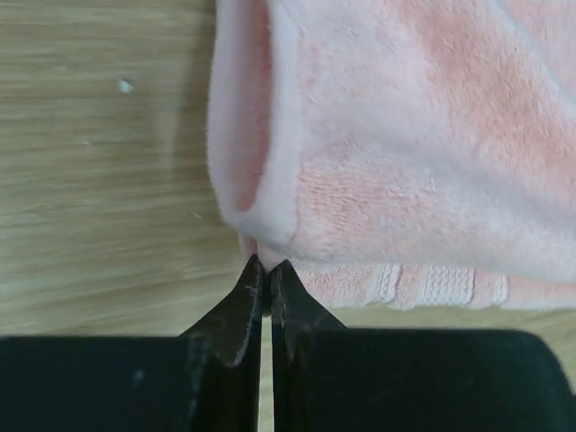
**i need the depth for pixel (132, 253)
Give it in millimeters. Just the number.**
179

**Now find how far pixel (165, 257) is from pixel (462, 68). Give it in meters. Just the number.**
0.178

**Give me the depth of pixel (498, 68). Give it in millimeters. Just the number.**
228

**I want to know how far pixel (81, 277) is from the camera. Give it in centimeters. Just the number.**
17.3

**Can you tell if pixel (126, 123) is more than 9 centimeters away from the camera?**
yes

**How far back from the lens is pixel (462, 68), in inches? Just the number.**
8.8

